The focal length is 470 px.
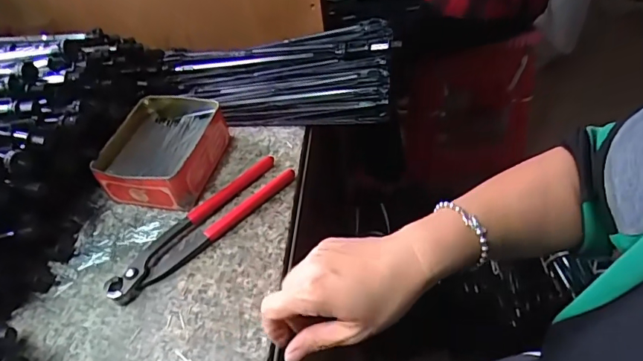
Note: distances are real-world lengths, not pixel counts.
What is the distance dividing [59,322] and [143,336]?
80 mm

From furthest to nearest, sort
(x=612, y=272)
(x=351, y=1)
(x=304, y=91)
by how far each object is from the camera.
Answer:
(x=351, y=1), (x=304, y=91), (x=612, y=272)

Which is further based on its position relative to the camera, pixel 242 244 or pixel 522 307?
pixel 522 307

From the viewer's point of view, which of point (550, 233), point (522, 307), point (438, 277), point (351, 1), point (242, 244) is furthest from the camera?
point (522, 307)

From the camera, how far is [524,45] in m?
1.225

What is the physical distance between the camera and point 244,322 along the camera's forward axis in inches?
14.61

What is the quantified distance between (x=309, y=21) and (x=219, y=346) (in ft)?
1.516

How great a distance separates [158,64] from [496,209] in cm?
46.6

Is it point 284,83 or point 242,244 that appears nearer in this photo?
point 242,244

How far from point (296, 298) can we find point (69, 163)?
0.885 ft

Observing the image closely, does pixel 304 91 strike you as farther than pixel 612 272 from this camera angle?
Yes

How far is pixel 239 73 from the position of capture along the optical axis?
0.578 m

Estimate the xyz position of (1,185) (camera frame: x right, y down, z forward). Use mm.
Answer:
(-268, 4, 390)

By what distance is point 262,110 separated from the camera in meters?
0.544

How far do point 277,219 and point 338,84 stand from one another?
186mm

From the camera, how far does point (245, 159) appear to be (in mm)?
500

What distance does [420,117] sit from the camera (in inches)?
53.97

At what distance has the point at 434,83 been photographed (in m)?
1.147

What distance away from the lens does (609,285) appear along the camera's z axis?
11.71 inches

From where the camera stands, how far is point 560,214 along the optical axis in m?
0.375

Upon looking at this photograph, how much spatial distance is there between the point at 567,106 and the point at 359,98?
1525 millimetres

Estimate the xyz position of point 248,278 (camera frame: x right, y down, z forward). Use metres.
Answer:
(-0.063, 0.084, 0.399)

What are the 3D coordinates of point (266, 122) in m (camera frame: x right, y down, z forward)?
(-0.063, -0.067, 0.533)
